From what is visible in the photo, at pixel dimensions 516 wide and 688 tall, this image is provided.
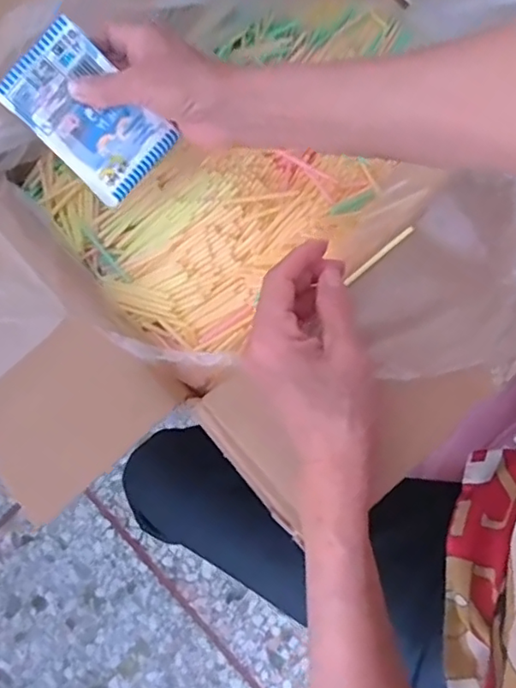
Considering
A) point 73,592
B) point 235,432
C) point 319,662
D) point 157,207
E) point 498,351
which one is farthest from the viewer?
point 73,592

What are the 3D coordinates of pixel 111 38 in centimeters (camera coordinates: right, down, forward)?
(-10.2, -21.3, 40.1)

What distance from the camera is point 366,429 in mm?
312

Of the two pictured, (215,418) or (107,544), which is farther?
(107,544)

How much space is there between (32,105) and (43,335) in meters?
0.156

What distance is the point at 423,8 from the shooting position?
472 mm

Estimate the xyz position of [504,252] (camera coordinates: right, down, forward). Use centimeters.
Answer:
(16.2, -6.0, 37.9)

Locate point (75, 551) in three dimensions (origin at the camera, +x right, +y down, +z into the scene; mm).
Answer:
(-342, 390, 1082)

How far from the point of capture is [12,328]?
1.324 feet

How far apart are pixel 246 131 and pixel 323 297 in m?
0.122

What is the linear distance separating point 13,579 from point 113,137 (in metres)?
0.956

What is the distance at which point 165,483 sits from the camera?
56.7 cm

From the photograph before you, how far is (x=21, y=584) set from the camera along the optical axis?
1.068m

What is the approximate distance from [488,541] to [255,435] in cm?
20.4

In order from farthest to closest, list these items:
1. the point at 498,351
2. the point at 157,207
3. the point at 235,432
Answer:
1. the point at 157,207
2. the point at 235,432
3. the point at 498,351

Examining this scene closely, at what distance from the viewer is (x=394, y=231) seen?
39.9cm

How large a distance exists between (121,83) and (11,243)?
13.5 centimetres

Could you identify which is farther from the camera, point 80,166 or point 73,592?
point 73,592

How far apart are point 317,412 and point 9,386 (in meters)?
0.226

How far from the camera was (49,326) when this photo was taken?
15.90 inches

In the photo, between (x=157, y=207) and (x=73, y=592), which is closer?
(x=157, y=207)

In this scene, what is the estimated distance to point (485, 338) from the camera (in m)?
0.362

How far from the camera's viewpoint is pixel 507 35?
0.936 feet
